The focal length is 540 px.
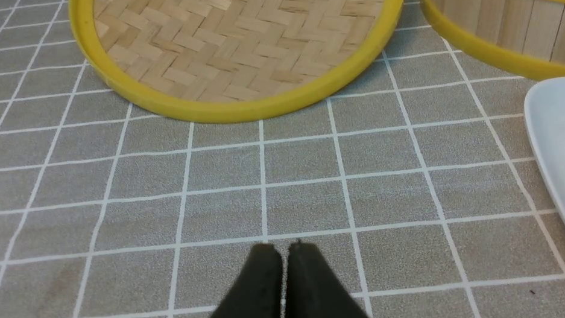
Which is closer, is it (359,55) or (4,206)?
(4,206)

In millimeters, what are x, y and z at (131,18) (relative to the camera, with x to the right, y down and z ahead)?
(-120, -112, 429)

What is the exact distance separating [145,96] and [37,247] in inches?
4.88

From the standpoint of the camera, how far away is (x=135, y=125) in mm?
374

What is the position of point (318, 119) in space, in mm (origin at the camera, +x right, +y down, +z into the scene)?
(24, -26, 362)

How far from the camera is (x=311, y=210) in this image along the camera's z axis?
0.305 meters

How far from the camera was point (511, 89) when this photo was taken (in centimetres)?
36.6

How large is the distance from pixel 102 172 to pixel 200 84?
95 millimetres

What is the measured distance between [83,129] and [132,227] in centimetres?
10.6

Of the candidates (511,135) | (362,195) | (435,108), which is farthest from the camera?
(435,108)

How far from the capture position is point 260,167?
0.333m

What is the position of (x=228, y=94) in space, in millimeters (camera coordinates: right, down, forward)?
(-38, -45, 380)

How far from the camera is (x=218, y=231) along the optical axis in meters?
0.300

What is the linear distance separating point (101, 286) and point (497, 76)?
0.286 m

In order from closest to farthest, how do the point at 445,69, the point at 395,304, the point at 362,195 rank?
the point at 395,304 < the point at 362,195 < the point at 445,69

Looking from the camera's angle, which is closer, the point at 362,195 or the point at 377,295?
the point at 377,295

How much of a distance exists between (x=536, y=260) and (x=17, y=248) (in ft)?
0.897

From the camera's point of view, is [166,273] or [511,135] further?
[511,135]

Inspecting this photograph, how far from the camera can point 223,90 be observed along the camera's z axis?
38.3 cm

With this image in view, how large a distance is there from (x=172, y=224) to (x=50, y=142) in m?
0.125

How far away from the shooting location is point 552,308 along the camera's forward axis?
0.251 m

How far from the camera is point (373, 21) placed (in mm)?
399

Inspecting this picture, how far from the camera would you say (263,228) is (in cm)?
29.9
